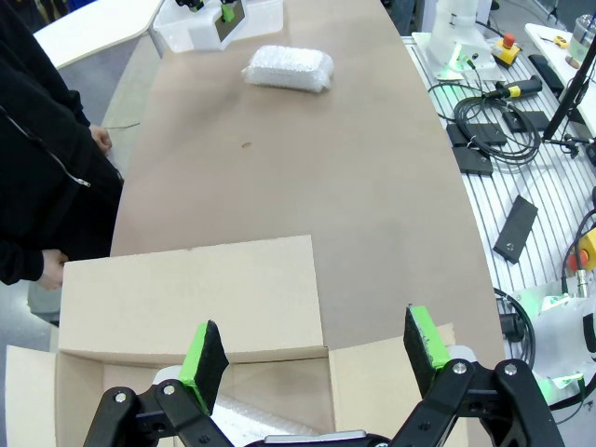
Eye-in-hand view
- I'd like the distance from the camera to point (226,213). Answer in m.
- approximately 0.525 m
- Is it point (532,89) or point (99,48) that's closer to the camera?
- point (532,89)
- Camera-to-point (570,306) range? Answer in m.
- approximately 0.411 m
- Tell me how far into the scene point (353,218) sits, measured from the camera. Answer in m.
- approximately 0.499 m
